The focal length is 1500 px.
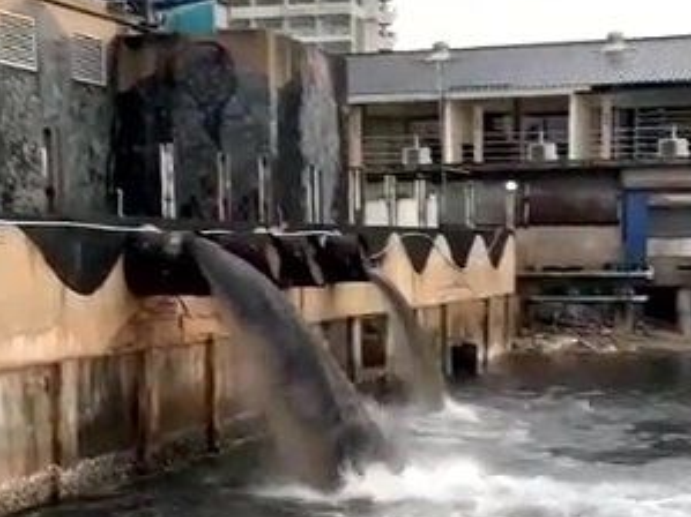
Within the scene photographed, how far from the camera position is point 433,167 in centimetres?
4802

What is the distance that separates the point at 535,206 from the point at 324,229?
20.8 m

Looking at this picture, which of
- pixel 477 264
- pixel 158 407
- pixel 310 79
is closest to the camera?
pixel 158 407

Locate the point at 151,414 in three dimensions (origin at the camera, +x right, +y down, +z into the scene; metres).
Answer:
(-2.50, 2.01, 19.31)

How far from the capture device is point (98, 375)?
59.5 ft

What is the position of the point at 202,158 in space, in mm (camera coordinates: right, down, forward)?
(-2882, -2013, 30451)

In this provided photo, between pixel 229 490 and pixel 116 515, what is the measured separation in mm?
1975

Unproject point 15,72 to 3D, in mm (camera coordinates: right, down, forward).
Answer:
(-5698, -3196, 26210)

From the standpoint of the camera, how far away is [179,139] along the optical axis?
99.5 ft

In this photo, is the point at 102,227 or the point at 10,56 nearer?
the point at 102,227

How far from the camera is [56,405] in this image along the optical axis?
17.1 meters

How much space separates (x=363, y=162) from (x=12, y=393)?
3772 cm

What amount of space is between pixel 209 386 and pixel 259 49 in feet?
36.8

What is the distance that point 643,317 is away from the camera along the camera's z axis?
141ft

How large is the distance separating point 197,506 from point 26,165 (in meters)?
11.3

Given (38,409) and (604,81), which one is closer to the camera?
(38,409)

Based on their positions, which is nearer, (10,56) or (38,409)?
(38,409)

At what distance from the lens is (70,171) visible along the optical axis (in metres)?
28.4

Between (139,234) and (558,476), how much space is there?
6.20 metres

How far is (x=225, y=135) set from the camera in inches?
1199

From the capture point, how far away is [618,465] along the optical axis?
20352 mm

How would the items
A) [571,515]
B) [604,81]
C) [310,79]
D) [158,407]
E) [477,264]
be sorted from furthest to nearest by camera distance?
[604,81]
[477,264]
[310,79]
[158,407]
[571,515]

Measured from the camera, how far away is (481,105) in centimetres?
5266
